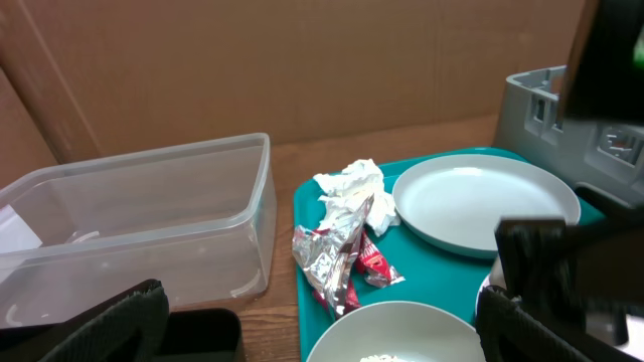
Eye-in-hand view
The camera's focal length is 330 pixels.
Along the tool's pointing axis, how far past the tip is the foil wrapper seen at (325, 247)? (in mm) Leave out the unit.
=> 163
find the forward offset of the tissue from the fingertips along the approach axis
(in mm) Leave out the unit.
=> 256
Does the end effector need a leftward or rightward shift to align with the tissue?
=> right
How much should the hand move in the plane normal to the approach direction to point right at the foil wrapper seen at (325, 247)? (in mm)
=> right: 3, down: 107
